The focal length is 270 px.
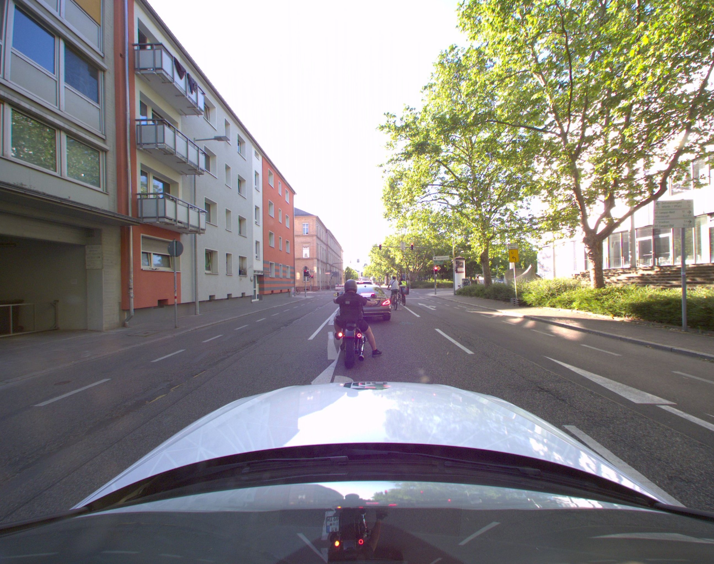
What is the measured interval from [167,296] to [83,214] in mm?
4547

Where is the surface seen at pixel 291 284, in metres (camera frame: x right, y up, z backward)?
(-8.03, -0.41, -30.29)

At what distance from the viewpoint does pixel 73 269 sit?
9.06m

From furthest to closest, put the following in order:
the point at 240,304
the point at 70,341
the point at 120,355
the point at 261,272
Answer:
the point at 261,272 → the point at 240,304 → the point at 70,341 → the point at 120,355

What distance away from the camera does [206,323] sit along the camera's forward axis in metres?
10.9

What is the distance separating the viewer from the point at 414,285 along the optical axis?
55.0 m

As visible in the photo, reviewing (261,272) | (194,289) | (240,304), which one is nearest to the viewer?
(194,289)

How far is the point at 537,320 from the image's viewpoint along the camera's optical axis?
10377mm

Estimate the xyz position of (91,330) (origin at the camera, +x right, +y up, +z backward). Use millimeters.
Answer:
(-8874, -1613, -8747)

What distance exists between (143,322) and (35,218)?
14.8ft

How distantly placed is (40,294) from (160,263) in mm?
3642

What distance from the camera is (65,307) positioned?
9074mm

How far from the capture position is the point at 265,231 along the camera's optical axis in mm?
22768

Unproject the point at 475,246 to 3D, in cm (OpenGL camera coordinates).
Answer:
(868, 256, -2035)

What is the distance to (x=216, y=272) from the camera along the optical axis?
15.4 meters

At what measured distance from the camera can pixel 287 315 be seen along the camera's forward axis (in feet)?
43.4

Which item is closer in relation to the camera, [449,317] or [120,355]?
[120,355]

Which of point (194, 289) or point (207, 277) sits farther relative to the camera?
point (207, 277)

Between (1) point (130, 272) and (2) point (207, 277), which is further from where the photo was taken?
(2) point (207, 277)

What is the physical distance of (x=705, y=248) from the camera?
17.8 meters

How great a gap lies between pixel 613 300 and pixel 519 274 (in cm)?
899

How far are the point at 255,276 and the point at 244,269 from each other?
2596 mm

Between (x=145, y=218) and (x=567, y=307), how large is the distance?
689 inches
